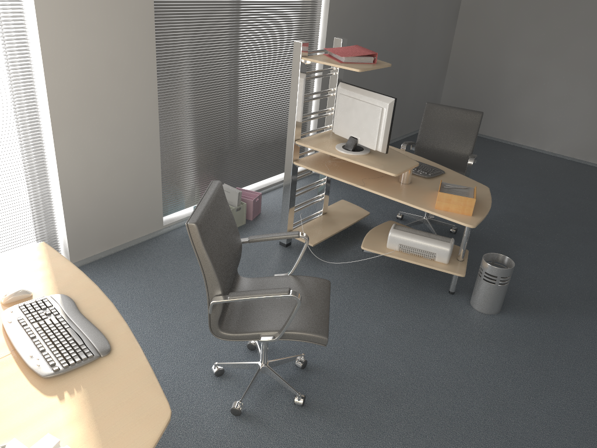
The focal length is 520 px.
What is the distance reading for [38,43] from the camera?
2.96m

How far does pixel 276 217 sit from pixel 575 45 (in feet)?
15.0

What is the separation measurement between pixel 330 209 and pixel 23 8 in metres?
2.67

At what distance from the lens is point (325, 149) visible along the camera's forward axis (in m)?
3.61

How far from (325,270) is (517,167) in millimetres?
3677

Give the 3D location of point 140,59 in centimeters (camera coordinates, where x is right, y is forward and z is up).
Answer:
(-107, 350, 111)

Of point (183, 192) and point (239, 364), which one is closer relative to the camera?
point (239, 364)

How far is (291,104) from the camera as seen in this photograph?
11.9 ft

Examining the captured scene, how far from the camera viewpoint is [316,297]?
8.55 feet

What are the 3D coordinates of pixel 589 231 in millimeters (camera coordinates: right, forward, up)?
(2745, 4874, -69)

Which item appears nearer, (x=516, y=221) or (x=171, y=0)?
(x=171, y=0)

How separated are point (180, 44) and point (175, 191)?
3.80ft

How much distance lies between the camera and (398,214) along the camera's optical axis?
15.6 feet

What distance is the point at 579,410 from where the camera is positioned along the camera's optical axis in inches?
111

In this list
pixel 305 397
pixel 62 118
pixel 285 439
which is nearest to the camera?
pixel 285 439

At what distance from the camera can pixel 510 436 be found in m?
2.61

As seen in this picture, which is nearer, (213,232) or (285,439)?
(213,232)

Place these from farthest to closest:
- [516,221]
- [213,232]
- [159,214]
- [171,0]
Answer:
[516,221]
[159,214]
[171,0]
[213,232]

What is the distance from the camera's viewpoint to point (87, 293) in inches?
85.5

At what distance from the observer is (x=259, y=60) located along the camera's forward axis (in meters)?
4.50

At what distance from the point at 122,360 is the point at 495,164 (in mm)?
5642

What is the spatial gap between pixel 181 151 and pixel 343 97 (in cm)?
140

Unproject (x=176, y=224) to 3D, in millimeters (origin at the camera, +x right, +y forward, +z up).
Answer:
(-1010, 4277, -2)
